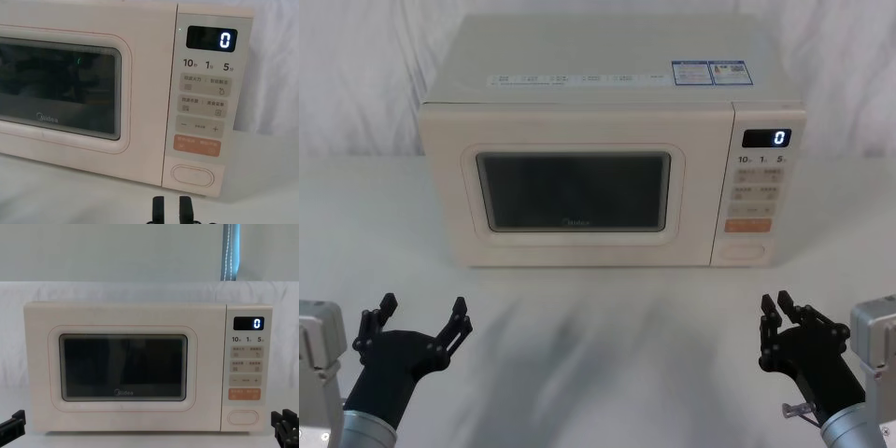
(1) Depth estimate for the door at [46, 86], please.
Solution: 35.0 cm
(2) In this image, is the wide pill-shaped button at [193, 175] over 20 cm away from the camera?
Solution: yes
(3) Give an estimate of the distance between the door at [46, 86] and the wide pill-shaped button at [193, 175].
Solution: 23.5 cm
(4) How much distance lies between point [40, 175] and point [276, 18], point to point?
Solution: 58.8 cm
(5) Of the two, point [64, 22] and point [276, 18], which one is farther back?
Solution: point [276, 18]
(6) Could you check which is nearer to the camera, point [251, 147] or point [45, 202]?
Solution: point [45, 202]
